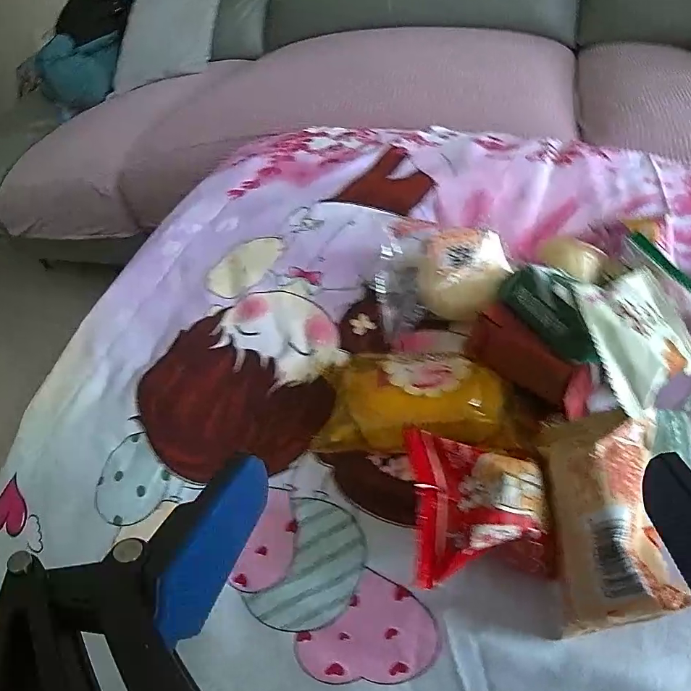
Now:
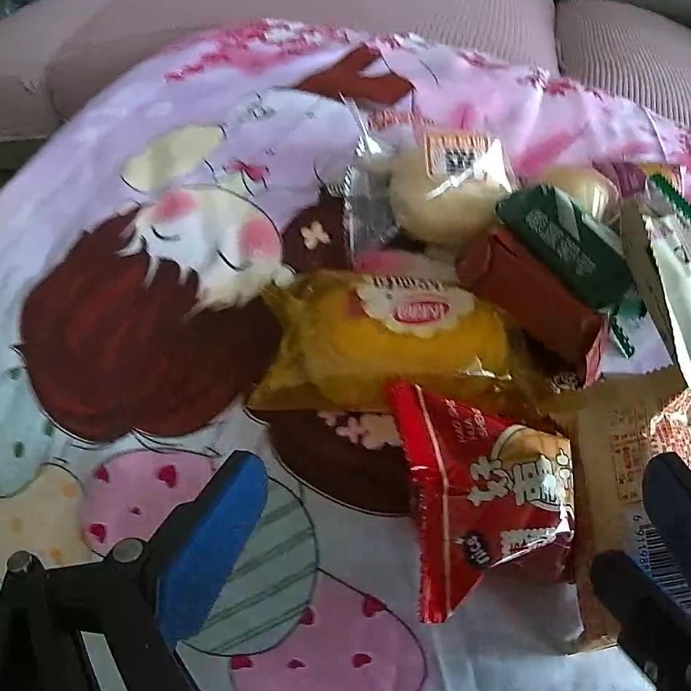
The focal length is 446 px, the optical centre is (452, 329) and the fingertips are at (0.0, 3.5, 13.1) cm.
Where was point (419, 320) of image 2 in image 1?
[430, 384]
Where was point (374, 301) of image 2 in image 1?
[397, 374]
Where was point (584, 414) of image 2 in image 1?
[556, 444]
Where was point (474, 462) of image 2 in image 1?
[462, 481]
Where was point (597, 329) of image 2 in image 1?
[570, 378]
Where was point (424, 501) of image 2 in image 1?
[423, 509]
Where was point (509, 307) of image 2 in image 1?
[503, 367]
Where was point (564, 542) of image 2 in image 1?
[532, 538]
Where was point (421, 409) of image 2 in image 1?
[425, 447]
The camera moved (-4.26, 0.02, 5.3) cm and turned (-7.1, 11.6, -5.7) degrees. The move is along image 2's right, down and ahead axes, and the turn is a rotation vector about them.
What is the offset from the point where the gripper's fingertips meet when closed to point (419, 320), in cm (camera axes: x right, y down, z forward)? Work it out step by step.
Same point in image 1: (430, 384)
Lens distortion: small
Without the rotation = (430, 384) rotated by (7.1, -11.6, 5.7) degrees = (335, 322)
Shift in x = 335 − 419 = -84 px
Pixels from centre = 335 − 452 = -117 px
Depth = (focal length × move right − pixels from centre × move ahead) / shift = (446 × (-4.26) − (-117) × 5.3) / (-84) = (-1899.96 − (-620.1)) / (-84) = -1279.86 / (-84) = 15.2 cm
Right of the camera = (x − centre x) × depth / focal length = (419 − 452) × 15.2 / 446 = -1.1 cm
Down from the camera = (y − centre y) × depth / focal length = (320 − 329) × 15.2 / 446 = -0.3 cm
Offset = (right, down, depth) − fingertips = (-1.1, -0.3, 15.2) − (0.0, 3.5, 13.1) = (-1.1, -3.8, 2.1) cm
Would closing now pinch that exact spot? no
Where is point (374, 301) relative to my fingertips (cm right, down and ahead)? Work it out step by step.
Same point in image 1: (397, 374)
Lens distortion: small
Without the rotation = (397, 374) rotated by (7.1, -11.6, 5.7) degrees = (300, 309)
Shift in x = 300 − 374 = -74 px
Pixels from centre = 300 − 452 = -152 px
Depth = (focal length × move right − pixels from centre × move ahead) / shift = (446 × (-4.26) − (-152) × 5.3) / (-74) = (-1899.96 − (-805.6)) / (-74) = -1094.36 / (-74) = 14.8 cm
Right of the camera = (x − centre x) × depth / focal length = (374 − 452) × 14.8 / 446 = -2.6 cm
Down from the camera = (y − centre y) × depth / focal length = (301 − 329) × 14.8 / 446 = -0.9 cm
Offset = (right, down, depth) − fingertips = (-2.6, -0.9, 14.8) − (0.0, 3.5, 13.1) = (-2.6, -4.4, 1.7) cm
Would closing now pinch that exact spot? no
